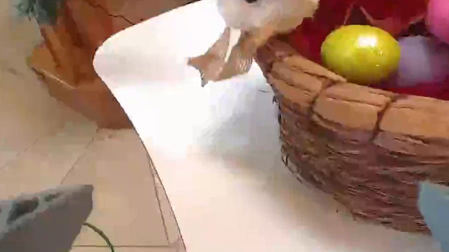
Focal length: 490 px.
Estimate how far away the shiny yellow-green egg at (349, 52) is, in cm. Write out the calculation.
Physical span ≈ 4.4 cm
Edges: (320, 48), (399, 60)
Apparent span = √((399 − 320)² + (60 − 48)²) = 80 px
Depth = focal length × physical span ÷ apparent span = 490 × 4.4 ÷ 80 = 26.9 cm
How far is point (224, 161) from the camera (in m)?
0.373
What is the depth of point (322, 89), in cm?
25.1
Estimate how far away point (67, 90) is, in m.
1.470
